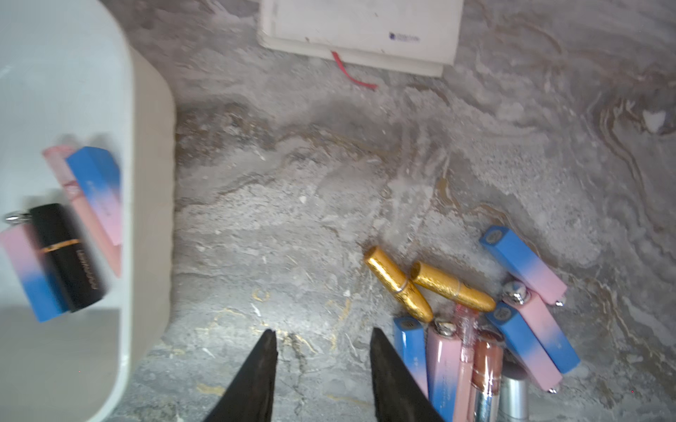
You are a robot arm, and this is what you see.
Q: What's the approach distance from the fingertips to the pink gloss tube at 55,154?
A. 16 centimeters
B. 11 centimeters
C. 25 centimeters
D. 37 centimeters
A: B. 11 centimeters
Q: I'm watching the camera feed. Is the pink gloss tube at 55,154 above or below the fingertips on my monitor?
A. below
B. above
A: B. above
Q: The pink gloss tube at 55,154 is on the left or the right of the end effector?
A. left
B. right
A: A. left
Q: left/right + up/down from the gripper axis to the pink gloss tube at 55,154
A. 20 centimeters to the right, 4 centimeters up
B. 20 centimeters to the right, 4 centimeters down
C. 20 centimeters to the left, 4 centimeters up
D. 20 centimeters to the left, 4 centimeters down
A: C. 20 centimeters to the left, 4 centimeters up
